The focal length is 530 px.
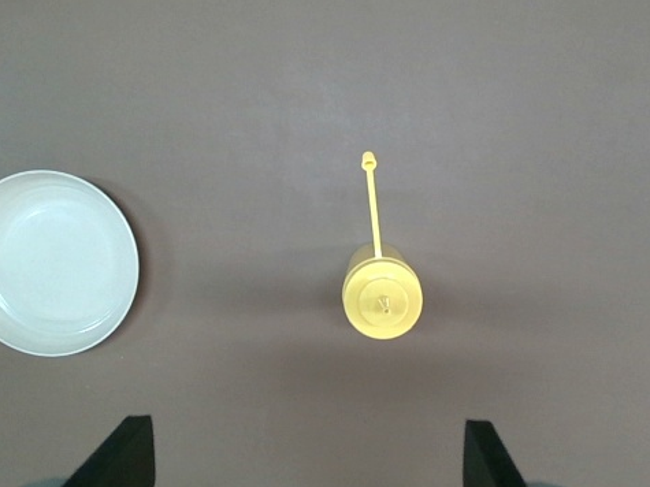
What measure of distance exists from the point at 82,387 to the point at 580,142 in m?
0.604

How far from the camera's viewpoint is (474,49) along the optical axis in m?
0.541

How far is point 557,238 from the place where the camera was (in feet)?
1.807

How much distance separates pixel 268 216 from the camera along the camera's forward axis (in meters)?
0.571

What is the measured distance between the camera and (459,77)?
0.545 m

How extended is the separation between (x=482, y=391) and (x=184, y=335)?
332mm

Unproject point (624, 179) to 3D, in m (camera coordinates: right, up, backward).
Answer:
(0.316, 0.067, -0.541)

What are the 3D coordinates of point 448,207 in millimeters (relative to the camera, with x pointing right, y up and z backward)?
(131, 38, -556)

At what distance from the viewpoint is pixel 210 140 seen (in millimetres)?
569

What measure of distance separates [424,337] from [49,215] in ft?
1.396

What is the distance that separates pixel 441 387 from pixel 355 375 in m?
0.095

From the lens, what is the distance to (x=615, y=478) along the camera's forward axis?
1.860ft

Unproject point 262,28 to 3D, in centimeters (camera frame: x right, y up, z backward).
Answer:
(-6.6, 22.6, -55.5)

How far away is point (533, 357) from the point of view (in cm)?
56.3

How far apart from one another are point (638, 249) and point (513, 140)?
0.177 metres

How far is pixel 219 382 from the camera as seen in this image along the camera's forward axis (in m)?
0.589

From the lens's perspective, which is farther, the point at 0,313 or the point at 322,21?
the point at 0,313

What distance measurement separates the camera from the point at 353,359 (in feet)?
1.892

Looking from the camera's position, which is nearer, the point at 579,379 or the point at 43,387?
the point at 579,379

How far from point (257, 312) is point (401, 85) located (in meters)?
0.286
